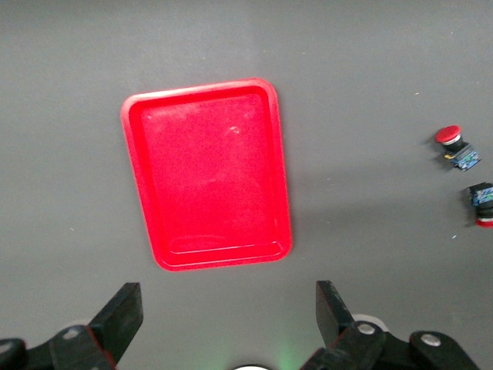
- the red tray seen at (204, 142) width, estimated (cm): 26.7
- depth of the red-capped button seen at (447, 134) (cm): 50.8
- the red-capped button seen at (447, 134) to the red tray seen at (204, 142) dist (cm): 42.3
